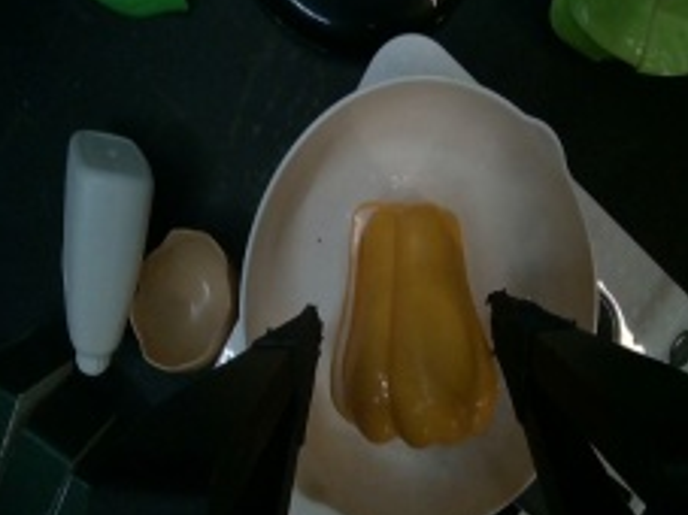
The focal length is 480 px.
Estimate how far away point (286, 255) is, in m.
0.17
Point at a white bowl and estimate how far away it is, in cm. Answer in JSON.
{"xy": [459, 146], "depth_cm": 17.2}
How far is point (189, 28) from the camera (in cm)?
20.2
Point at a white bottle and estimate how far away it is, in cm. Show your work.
Position in the image: (107, 201)
Opposite edges: (65, 252), (140, 252)
Size in the image = 140 - 65 = 75 px
Actual size ≈ 2.6 cm
Depth = focal length * actual size / size in the image = 480 * 2.6 / 75 = 16.6 cm
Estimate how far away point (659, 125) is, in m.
0.22
